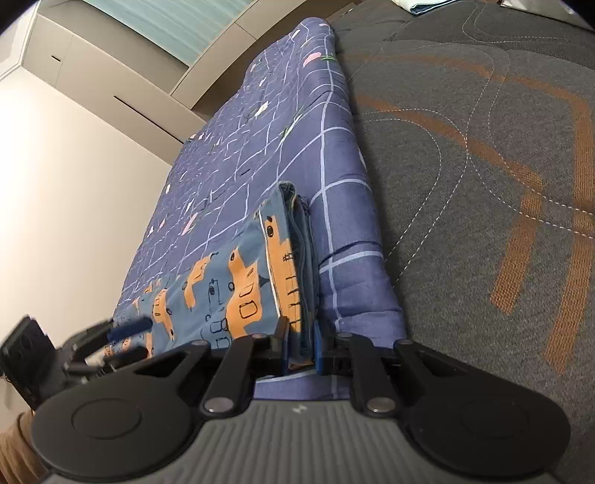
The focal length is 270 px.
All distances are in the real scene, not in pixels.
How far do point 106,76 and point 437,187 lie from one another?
2.242 m

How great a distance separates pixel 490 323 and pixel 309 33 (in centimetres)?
84.0

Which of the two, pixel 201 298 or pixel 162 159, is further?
pixel 162 159

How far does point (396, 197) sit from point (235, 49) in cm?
170.0

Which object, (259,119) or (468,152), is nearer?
(468,152)

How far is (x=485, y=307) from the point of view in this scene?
0.122 metres

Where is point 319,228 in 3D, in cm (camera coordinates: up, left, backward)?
(2.0, -1.2, -18.5)

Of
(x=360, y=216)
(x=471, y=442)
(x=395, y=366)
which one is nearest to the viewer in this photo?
(x=471, y=442)

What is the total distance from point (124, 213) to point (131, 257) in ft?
1.059

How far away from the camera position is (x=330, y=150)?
0.688ft

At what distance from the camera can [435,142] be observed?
0.669 feet

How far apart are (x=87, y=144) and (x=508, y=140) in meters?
2.303

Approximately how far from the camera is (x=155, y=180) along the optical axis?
189.9 centimetres

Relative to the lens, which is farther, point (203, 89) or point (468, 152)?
point (203, 89)

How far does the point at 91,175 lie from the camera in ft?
4.766

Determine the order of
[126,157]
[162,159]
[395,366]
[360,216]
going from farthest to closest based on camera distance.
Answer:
[162,159] → [126,157] → [360,216] → [395,366]

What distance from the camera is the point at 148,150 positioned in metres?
1.901

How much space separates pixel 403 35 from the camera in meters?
0.352

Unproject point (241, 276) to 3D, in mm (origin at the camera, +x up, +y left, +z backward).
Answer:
(-15, 47, -218)

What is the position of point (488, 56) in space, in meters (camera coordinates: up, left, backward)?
(0.233, -0.218, -0.196)

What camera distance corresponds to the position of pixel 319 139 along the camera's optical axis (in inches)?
9.00

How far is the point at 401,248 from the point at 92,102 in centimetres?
243.1

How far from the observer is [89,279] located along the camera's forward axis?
129.5 cm
